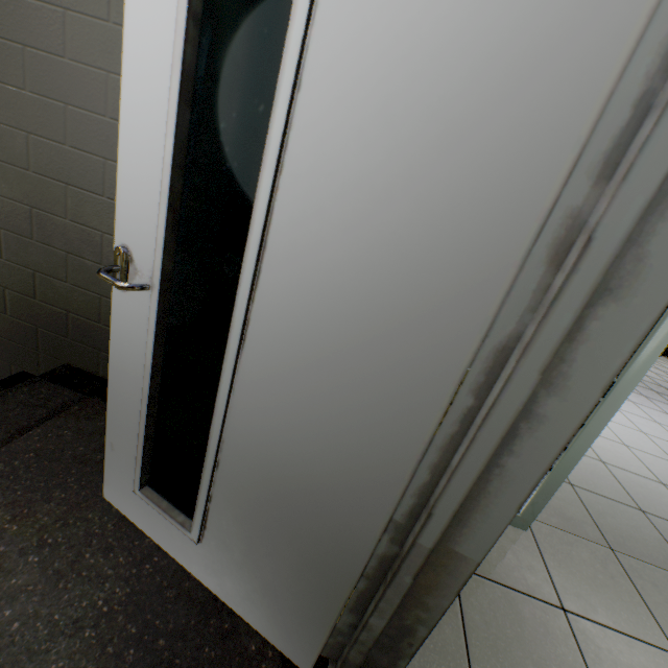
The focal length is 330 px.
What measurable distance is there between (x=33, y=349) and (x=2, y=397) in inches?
17.7

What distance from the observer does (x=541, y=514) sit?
2.00 metres

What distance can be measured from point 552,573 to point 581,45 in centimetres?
210

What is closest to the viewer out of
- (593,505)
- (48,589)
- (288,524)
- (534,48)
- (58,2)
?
(534,48)

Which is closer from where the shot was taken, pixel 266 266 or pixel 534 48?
pixel 534 48

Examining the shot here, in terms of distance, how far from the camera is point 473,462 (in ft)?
2.33

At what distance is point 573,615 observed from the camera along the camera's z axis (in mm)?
1474

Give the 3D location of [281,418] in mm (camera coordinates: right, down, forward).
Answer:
(-131, 209, 829)

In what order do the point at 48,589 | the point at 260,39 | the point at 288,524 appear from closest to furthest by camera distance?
the point at 260,39
the point at 288,524
the point at 48,589

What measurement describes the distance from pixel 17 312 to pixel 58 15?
147 centimetres

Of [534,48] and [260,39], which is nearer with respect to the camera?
[534,48]

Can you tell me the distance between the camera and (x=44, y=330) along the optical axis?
191 cm

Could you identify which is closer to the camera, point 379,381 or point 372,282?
point 372,282

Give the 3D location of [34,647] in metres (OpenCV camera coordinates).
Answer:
(-0.82, 0.86, 0.92)

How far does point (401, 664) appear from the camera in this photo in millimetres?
1025

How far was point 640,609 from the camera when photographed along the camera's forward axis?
5.26 ft

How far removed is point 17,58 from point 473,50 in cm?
198

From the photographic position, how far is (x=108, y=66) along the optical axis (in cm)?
138

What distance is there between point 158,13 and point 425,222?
0.74m

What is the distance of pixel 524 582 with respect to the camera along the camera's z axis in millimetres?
1547

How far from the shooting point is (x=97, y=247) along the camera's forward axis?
5.47 ft

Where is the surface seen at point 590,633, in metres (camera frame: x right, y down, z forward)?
(1.09, 1.27, 1.42)

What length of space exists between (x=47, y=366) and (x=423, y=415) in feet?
7.61
